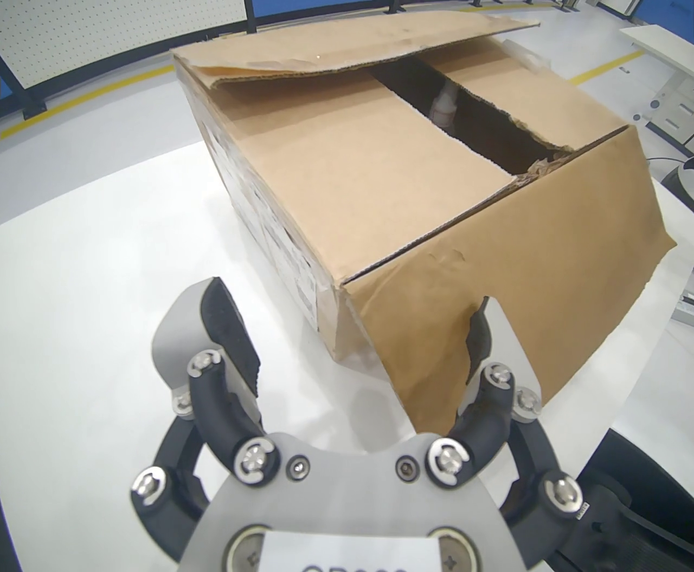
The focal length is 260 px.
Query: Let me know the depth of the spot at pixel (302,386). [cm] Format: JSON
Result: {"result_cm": 24.1}
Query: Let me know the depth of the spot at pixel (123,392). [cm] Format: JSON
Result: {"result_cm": 22.2}
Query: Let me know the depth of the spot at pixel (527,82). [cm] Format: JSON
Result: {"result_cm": 21.8}
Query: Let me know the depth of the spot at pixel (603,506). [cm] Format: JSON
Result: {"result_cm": 48.5}
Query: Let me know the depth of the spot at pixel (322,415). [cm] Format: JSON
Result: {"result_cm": 23.1}
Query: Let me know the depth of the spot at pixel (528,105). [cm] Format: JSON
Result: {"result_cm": 19.6}
